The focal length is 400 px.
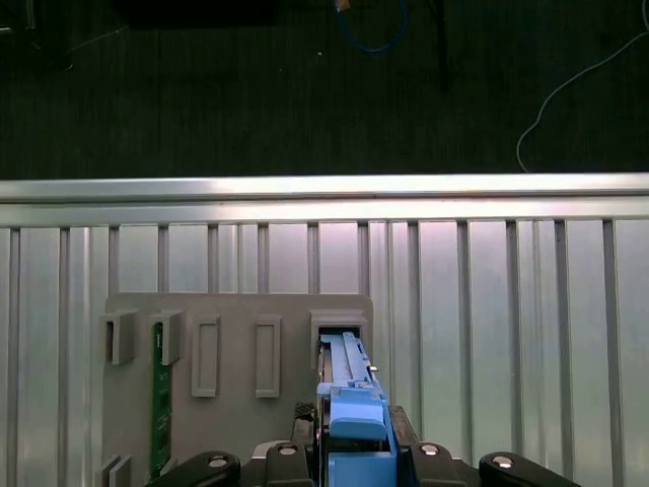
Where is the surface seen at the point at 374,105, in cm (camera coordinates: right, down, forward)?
(14.3, -41.3, 115.0)

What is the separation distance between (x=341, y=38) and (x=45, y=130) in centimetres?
89.2

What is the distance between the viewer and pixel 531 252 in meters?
0.321

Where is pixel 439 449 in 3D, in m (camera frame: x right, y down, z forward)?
(0.031, 0.055, 0.109)

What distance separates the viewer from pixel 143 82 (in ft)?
3.737

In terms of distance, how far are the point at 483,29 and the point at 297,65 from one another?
1.832 feet

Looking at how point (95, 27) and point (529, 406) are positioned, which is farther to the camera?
point (95, 27)

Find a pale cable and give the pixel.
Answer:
(566, 83)

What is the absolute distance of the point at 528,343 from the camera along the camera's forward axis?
12.50 inches

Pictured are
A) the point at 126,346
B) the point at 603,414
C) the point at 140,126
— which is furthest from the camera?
the point at 140,126

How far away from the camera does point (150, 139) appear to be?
1135 millimetres

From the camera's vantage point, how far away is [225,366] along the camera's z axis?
0.995ft

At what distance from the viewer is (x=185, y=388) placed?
304 mm

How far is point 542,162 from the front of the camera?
115.4cm

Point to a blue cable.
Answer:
(373, 50)

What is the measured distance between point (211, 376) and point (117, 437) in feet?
0.293

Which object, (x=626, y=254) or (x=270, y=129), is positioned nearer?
(x=626, y=254)

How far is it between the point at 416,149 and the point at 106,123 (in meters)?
0.887

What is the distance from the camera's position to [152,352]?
27.9 centimetres
